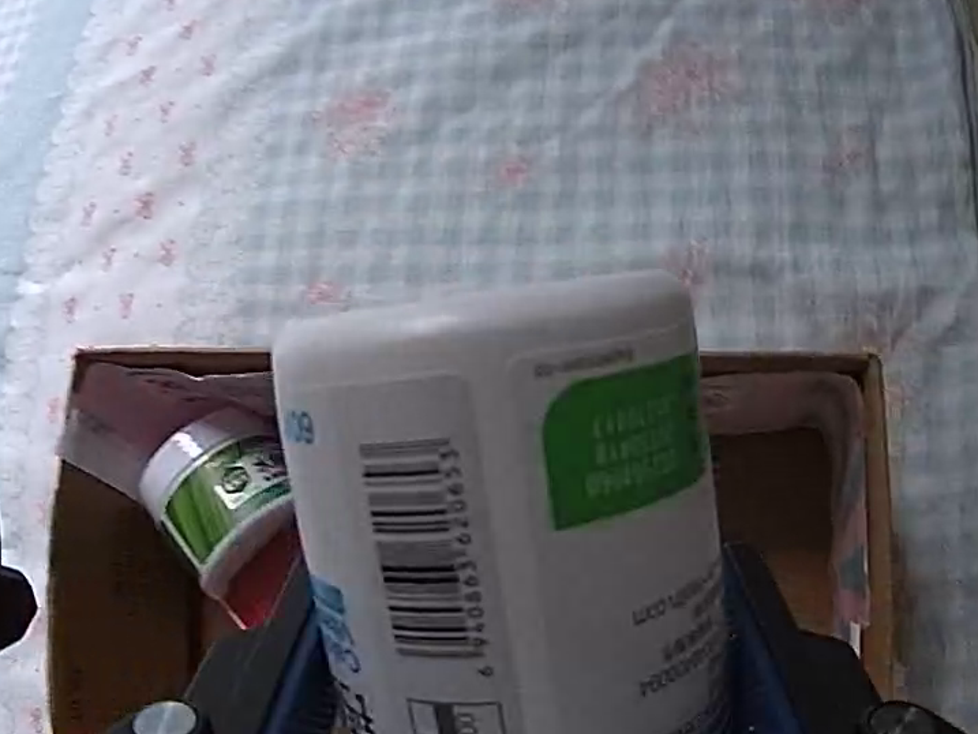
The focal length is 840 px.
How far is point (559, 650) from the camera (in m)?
0.077
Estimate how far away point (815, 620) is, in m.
0.312
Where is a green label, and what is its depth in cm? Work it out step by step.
Position in the image: (619, 442)
Edges: (608, 374), (641, 506)
Span in the image = √((641 − 608)² + (506 − 374)²) = 136 px
True span ≈ 1.4 cm
Depth = focal length × true span ÷ span in the image = 840 × 1.4 ÷ 136 = 8.6 cm
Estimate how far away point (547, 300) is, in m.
0.078
